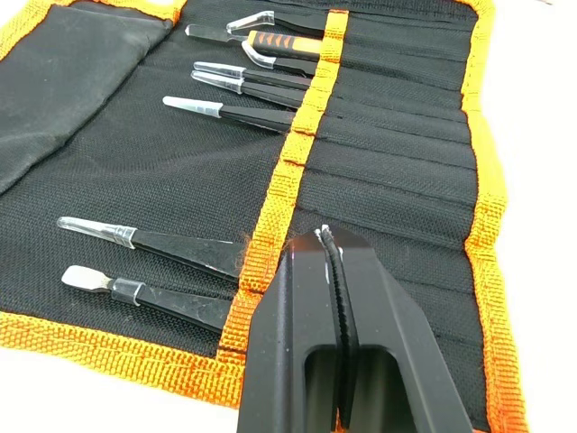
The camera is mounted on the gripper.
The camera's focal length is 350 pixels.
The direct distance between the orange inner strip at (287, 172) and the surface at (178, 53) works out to 98mm.
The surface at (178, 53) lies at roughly 172mm from the camera.
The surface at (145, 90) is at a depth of 156mm.
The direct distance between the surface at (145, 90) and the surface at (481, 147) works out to 143mm.
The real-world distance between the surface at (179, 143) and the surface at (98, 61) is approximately 69mm.
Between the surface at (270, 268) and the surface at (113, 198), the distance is 58mm.
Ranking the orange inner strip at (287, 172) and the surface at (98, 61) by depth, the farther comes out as the surface at (98, 61).
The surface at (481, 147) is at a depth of 136mm.
